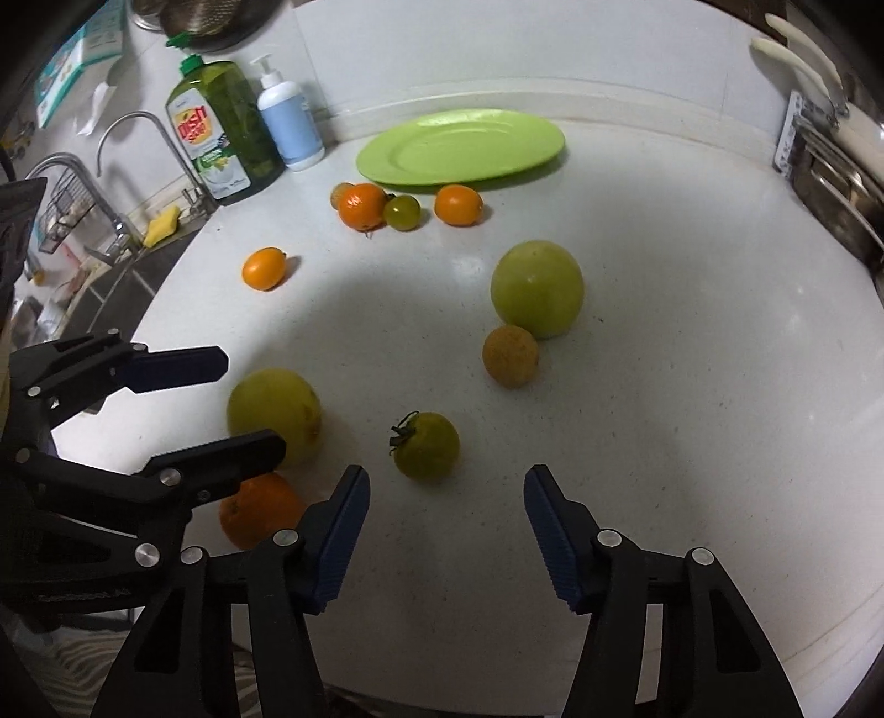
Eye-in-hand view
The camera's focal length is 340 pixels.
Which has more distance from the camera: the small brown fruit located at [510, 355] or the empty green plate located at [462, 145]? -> The empty green plate.
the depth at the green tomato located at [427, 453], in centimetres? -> 13.6 centimetres.
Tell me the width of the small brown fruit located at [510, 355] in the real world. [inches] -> 1.2 inches.
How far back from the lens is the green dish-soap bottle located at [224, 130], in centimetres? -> 27.5 centimetres.
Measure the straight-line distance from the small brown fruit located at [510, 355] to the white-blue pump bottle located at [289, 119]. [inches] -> 16.6 inches.
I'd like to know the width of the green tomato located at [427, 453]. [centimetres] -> 2.9 centimetres.
